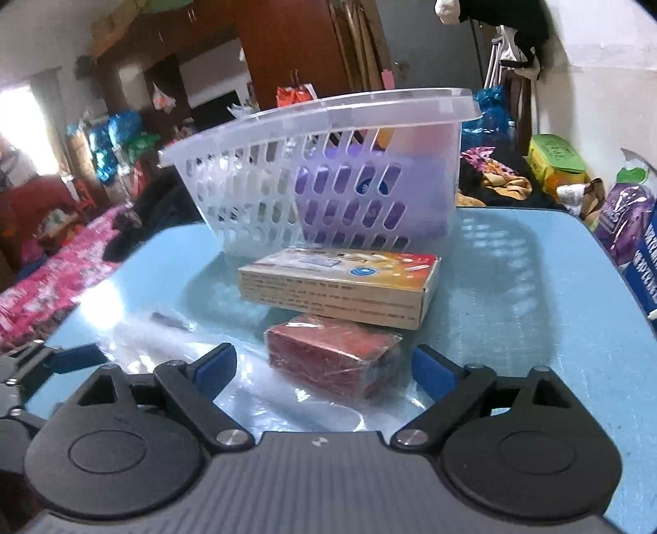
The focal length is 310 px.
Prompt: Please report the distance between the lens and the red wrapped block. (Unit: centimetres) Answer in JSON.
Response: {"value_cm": 12.7}

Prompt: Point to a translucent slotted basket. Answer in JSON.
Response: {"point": [320, 119]}

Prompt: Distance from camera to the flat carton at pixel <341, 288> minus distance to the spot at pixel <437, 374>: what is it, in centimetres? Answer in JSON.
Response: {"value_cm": 5.2}

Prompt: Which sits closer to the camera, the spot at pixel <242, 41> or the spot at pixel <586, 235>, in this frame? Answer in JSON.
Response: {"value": "spot at pixel <586, 235>"}

